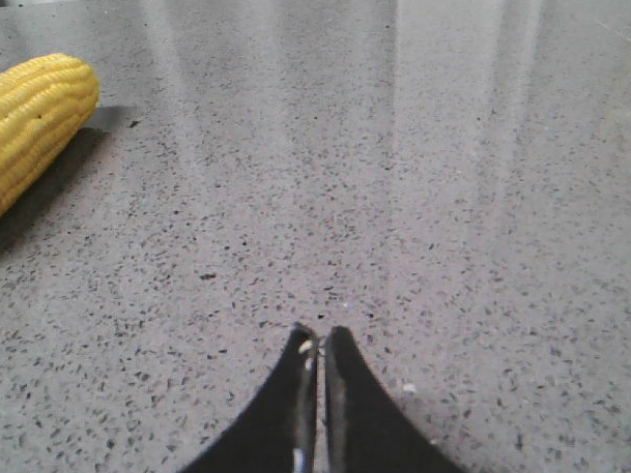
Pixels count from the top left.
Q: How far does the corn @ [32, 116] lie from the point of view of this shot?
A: 0.244 m or so.
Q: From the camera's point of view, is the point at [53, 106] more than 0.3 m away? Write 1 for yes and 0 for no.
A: 0
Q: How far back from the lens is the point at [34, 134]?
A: Its depth is about 0.242 m.
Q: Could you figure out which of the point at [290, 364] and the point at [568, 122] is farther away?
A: Probably the point at [568, 122].
